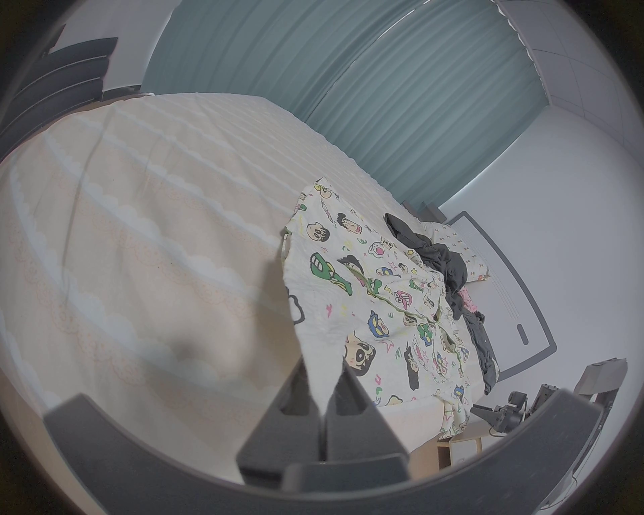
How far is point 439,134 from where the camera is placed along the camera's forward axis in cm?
119.0

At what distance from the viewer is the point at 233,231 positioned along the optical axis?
172 millimetres

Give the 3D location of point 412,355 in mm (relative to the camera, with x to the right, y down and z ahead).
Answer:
(134, 145, 217)

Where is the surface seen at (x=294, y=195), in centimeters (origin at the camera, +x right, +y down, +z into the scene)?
(-4.7, -11.3, 30.5)

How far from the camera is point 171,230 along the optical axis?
0.411 ft

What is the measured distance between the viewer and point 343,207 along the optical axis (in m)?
0.37

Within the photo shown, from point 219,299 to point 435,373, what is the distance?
35.6cm

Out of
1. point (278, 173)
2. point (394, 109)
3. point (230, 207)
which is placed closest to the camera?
point (230, 207)

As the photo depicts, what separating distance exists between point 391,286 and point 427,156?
1698mm

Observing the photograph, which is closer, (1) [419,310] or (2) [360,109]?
(1) [419,310]

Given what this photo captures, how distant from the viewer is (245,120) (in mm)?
409

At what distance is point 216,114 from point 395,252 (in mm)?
590

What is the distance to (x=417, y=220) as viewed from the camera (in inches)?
57.86

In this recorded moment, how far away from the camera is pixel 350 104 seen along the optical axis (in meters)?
1.08

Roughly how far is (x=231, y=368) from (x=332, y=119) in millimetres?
1617

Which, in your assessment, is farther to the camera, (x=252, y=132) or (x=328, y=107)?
(x=328, y=107)

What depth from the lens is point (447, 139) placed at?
1206 mm

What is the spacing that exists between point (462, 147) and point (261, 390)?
216.6cm

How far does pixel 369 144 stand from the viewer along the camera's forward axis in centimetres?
132.5

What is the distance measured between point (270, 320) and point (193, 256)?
0.09m

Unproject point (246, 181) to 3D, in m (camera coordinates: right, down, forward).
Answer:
(-0.113, -0.114, 0.237)

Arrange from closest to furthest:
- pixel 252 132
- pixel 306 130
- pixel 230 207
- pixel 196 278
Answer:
1. pixel 196 278
2. pixel 230 207
3. pixel 252 132
4. pixel 306 130

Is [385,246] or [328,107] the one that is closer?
[385,246]
